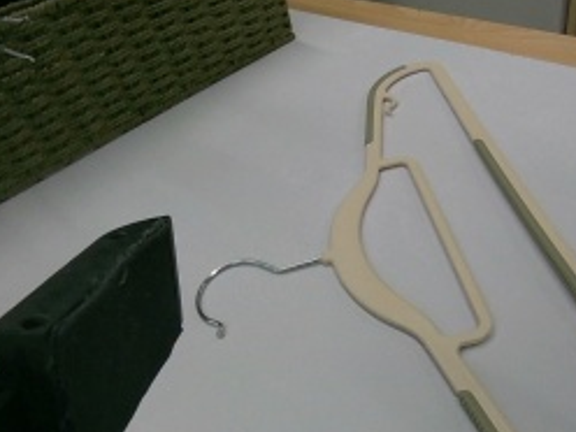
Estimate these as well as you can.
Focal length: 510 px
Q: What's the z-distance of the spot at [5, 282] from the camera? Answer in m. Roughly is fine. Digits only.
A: 0.35
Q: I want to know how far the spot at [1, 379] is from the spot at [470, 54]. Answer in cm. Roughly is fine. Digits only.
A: 45
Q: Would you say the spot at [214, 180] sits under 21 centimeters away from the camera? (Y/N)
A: N
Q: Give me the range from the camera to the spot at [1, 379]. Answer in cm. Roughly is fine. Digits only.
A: 7
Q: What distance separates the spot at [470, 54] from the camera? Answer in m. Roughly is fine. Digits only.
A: 0.44
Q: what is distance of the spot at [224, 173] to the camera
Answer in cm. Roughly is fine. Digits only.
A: 39
